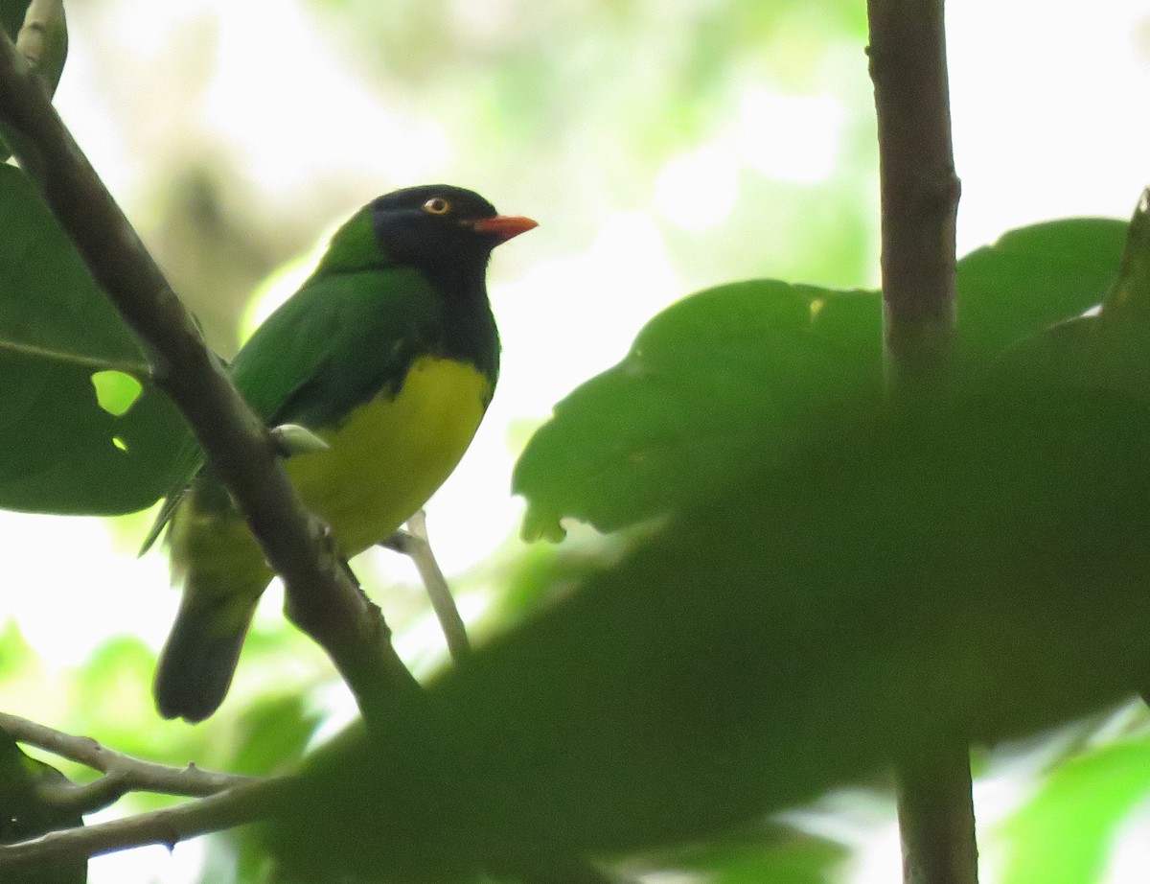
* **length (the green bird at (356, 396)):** 15.8 cm
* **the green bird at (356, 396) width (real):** 6.3 cm
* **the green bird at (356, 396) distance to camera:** 56.4 cm
